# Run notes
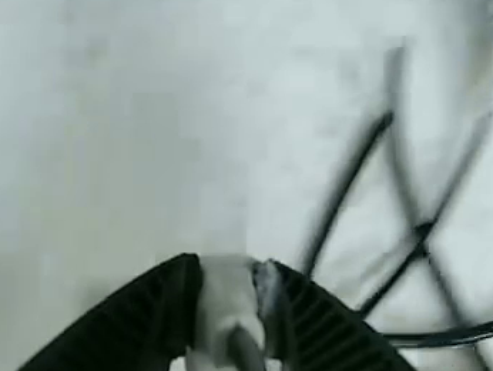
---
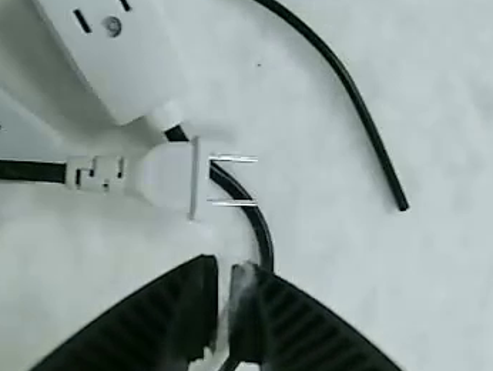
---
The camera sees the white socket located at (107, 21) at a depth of 17.6 cm.
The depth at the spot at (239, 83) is 19.7 cm.
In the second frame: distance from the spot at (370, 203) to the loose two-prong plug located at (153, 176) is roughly 7.0 cm
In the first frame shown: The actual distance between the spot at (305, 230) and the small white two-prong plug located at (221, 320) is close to 10.8 cm.
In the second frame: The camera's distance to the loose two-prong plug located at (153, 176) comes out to 17.7 cm.
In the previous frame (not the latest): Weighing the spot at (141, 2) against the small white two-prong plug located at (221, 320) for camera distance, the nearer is the small white two-prong plug located at (221, 320).
